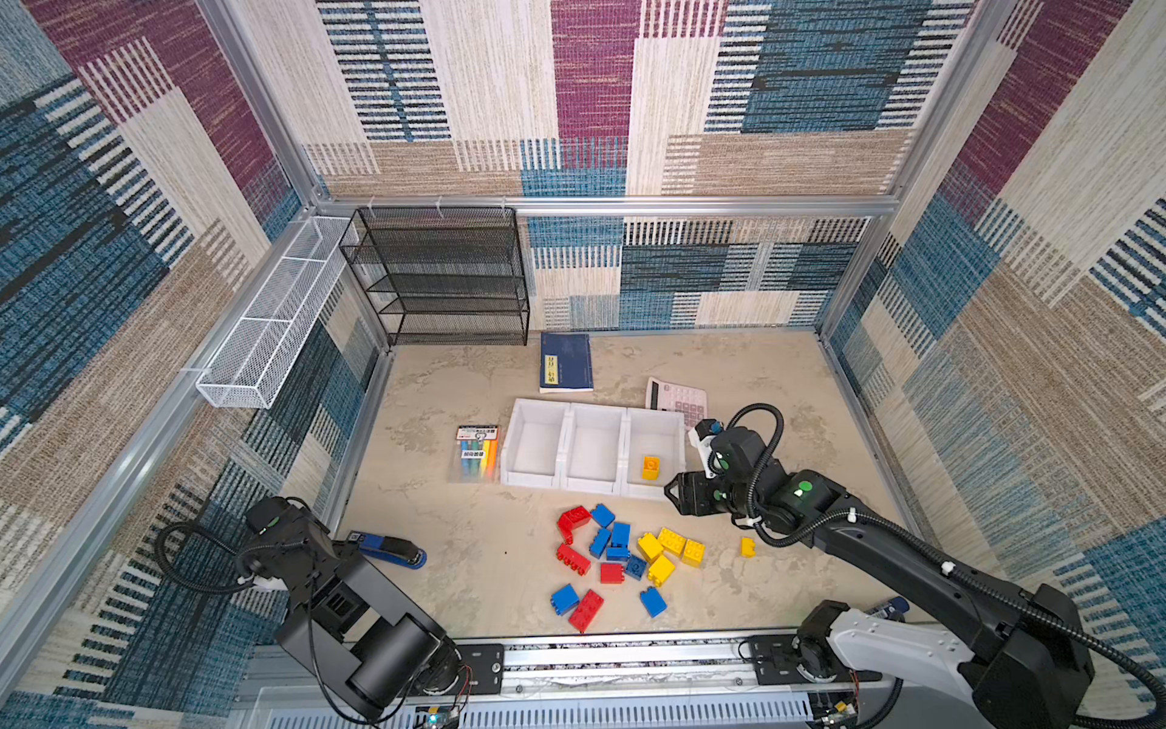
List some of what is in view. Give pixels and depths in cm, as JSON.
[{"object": "yellow studded lego", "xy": [670, 540], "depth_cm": 86.5}, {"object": "blue lego", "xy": [654, 602], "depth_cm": 81.3}, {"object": "dark blue book", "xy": [566, 358], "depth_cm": 116.7}, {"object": "red long lego", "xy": [581, 618], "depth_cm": 78.4}, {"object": "blue lego", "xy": [563, 600], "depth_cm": 79.7}, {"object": "black wire shelf rack", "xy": [433, 276], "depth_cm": 111.3}]
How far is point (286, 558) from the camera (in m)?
0.506
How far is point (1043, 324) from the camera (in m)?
0.664
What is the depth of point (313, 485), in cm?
94.5
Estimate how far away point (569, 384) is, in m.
1.125
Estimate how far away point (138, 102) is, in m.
0.585
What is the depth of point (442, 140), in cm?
86.6
